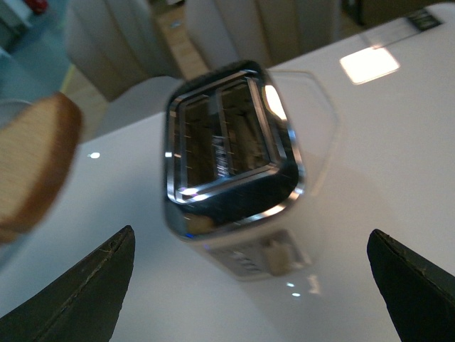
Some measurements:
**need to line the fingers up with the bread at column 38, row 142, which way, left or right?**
left

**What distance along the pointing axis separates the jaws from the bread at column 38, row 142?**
~0.108 m

